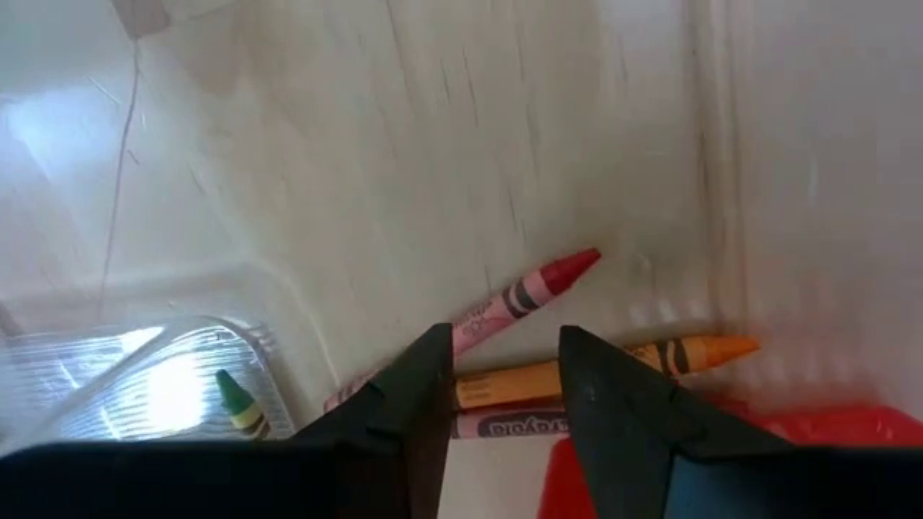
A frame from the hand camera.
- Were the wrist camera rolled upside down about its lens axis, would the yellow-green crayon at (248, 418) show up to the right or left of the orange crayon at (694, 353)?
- right
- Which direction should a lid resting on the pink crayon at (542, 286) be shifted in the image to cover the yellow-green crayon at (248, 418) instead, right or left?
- left
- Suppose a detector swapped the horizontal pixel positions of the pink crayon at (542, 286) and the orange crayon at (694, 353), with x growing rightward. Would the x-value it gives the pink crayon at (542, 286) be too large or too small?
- too large
